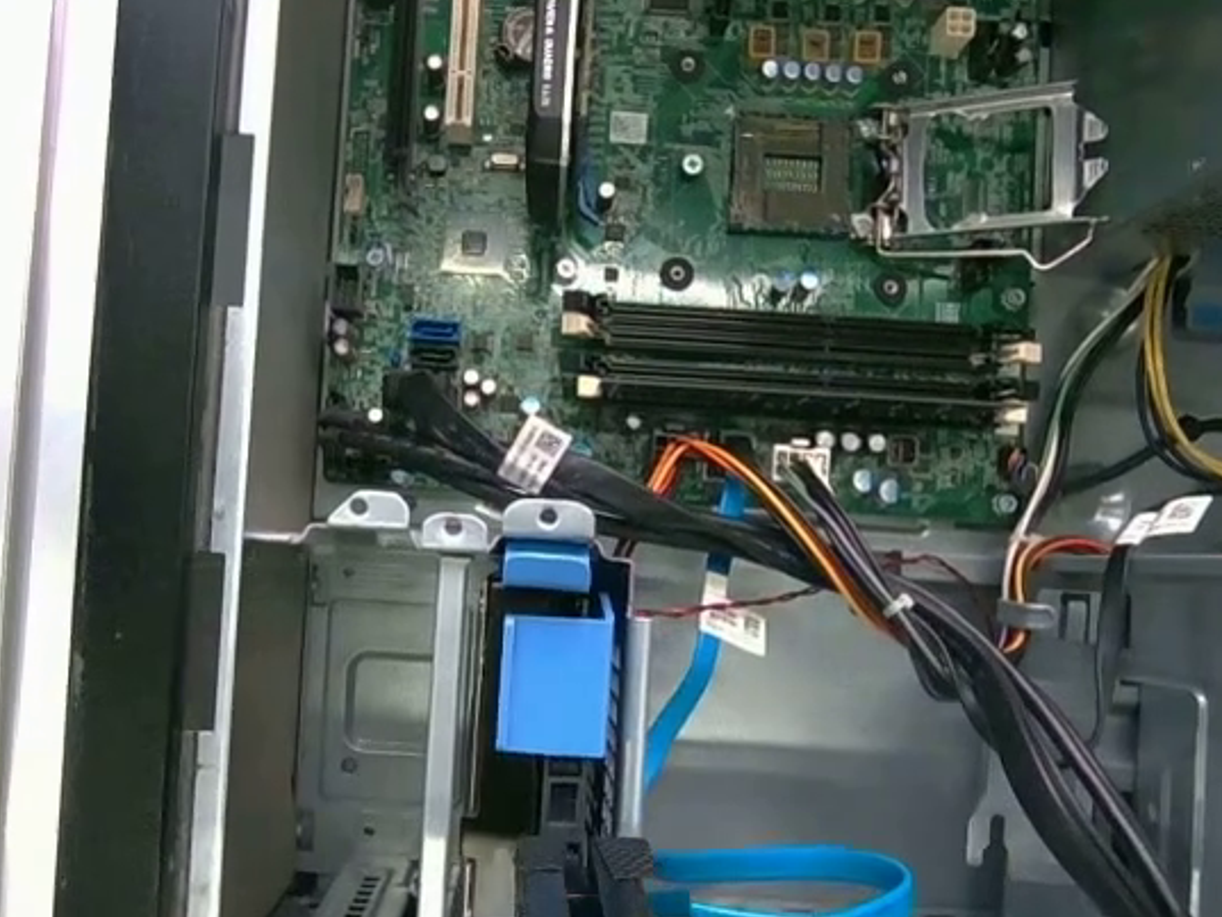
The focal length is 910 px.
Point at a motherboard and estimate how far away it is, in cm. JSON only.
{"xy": [620, 180], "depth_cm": 31.5}
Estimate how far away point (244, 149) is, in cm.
16.2
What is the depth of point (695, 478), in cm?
29.1
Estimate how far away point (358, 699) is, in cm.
32.5
